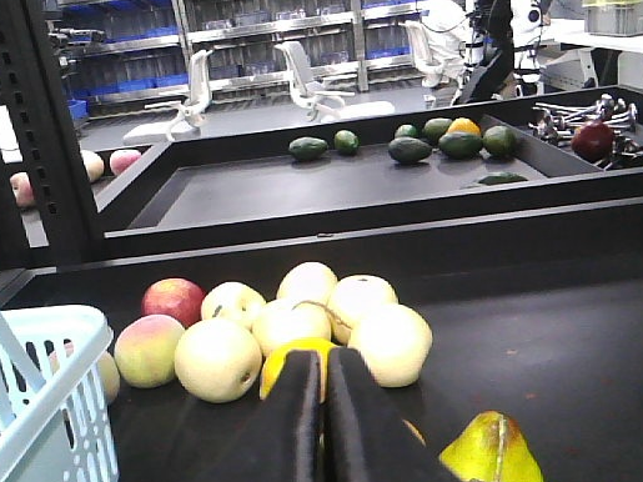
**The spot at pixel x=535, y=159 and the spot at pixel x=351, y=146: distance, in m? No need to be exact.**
0.5

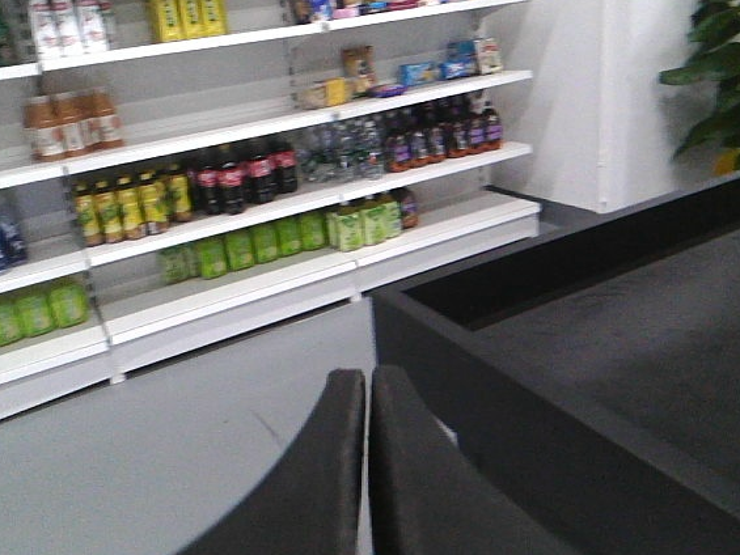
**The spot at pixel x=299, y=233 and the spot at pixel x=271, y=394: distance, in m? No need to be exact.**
0.8

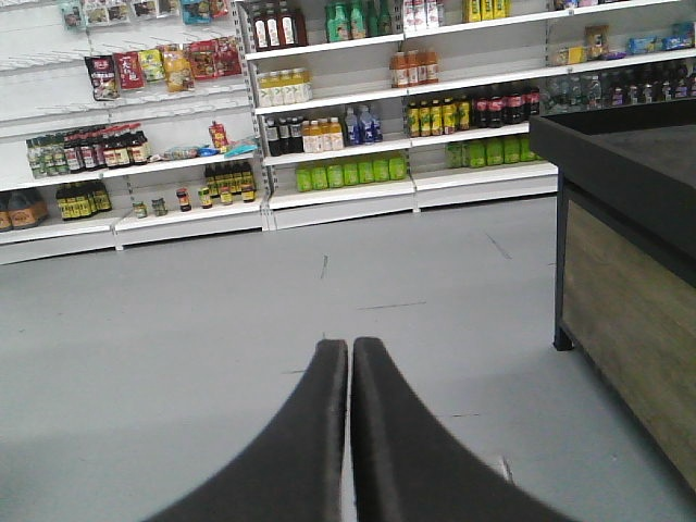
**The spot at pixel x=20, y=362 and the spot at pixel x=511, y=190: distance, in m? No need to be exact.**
2.6

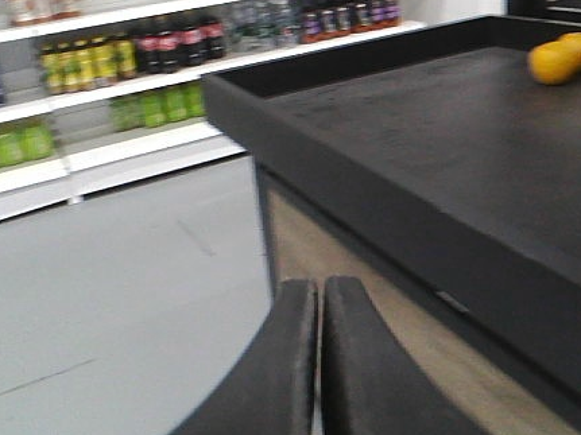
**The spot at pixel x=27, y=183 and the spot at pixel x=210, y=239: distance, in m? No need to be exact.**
0.9

